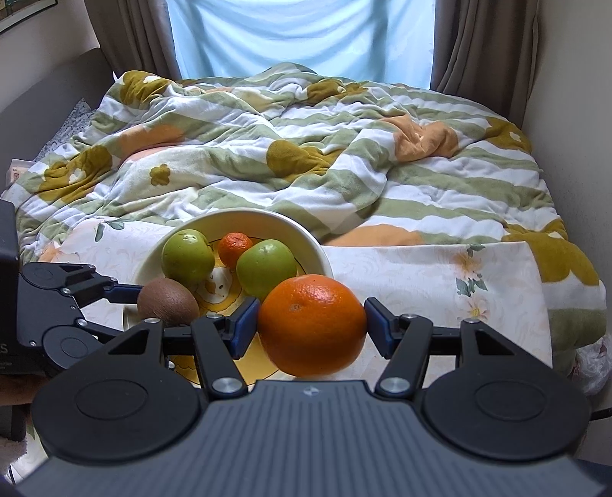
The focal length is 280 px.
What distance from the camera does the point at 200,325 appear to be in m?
0.090

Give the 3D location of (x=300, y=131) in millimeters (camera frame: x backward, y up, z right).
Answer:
(-776, 294, -25)

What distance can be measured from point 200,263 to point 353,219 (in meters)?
0.342

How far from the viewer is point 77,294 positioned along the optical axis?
15.3 cm

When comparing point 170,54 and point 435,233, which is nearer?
point 435,233

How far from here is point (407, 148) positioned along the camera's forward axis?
0.661 metres

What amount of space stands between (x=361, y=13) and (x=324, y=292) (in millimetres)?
1323

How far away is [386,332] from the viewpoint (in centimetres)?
9.9

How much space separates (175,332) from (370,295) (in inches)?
7.70

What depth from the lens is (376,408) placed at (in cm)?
4.9

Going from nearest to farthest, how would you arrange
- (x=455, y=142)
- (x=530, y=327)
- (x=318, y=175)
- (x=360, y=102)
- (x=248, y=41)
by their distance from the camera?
(x=530, y=327), (x=318, y=175), (x=455, y=142), (x=360, y=102), (x=248, y=41)

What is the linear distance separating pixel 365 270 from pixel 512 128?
906 mm

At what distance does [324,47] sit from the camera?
1.118 metres

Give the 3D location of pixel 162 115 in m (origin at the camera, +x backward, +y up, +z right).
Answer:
(-0.736, 0.367, -0.451)

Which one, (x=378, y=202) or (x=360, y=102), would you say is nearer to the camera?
(x=378, y=202)

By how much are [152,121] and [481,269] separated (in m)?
0.911

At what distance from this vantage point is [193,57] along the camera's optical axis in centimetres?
121.8

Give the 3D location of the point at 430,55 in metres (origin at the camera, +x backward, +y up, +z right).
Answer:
(-1.042, 0.830, 0.558)

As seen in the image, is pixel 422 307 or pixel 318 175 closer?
pixel 422 307

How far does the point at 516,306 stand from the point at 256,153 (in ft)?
1.973

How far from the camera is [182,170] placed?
654 millimetres

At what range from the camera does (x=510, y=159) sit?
634mm

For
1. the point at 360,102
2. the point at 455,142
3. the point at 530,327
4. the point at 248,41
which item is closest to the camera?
the point at 530,327
